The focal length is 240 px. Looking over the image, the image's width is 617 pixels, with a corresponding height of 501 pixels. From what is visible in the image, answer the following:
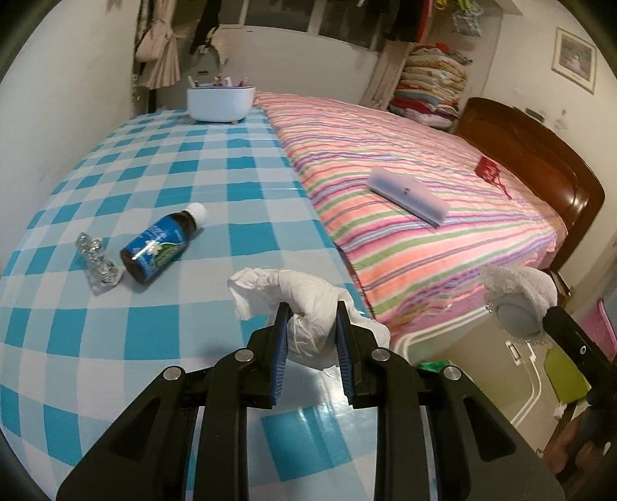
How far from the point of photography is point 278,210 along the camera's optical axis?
1.082 feet

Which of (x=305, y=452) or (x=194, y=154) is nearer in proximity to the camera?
(x=305, y=452)

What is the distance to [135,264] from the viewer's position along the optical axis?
178mm

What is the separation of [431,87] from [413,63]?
0.47m

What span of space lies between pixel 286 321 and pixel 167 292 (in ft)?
0.53

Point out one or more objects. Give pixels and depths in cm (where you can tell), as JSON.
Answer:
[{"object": "crumpled foil wrapper", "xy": [96, 262]}, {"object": "brown bottle", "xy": [162, 247], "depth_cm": 20.1}, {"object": "crumpled white tissue", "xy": [309, 297], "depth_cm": 11.1}]

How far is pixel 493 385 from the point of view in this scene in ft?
0.79

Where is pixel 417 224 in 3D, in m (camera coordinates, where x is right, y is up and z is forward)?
(0.178, 0.048, 0.367)

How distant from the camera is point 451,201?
0.48 m

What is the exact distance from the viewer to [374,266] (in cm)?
31.1

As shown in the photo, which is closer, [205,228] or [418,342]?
[418,342]

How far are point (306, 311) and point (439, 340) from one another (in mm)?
215

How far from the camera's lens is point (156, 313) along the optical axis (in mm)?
183

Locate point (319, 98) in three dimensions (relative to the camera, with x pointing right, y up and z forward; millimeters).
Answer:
(60, 972, 1266)

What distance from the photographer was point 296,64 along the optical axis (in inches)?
77.74

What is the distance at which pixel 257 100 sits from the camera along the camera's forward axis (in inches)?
38.85

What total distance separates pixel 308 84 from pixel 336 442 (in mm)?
2896

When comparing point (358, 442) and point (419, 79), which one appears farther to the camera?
point (419, 79)
